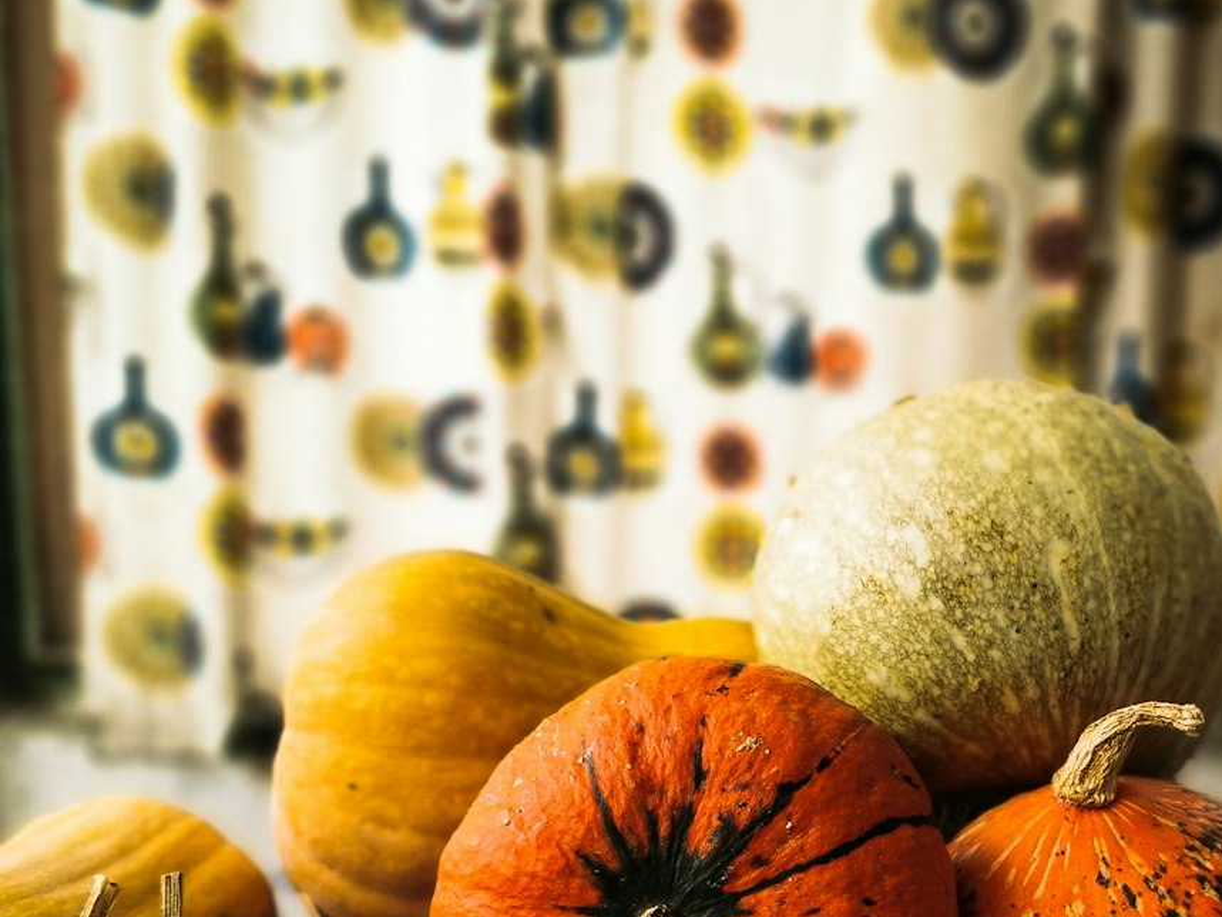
- depth of the dried pumpkin stem at pixel column 1114, row 748: 89.3 cm.
- farther from camera (the red-orange pumpkin with black streak at pixel column 694, row 916 vs the green and white mottled pumpkin at pixel column 1003, row 581): The green and white mottled pumpkin.
